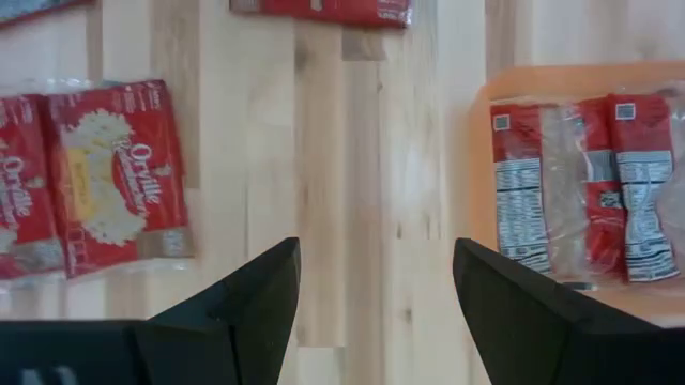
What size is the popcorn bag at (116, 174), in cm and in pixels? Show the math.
True size ~ 14.8 cm
Edge pixels: (104, 89), (130, 261)
Size in the image = sqrt((130 - 104)**2 + (261 - 89)**2) = 174 px
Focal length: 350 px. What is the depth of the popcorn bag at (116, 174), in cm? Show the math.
Depth = focal length * true size / size in the image = 350 * 14.8 / 174 = 29.8 cm
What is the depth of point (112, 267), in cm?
29.2
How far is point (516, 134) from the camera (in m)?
0.27
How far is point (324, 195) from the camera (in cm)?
29.8
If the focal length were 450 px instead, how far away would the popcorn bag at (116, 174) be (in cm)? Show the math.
Depth = focal length * true size / size in the image = 450 * 14.8 / 174 = 38.3 cm
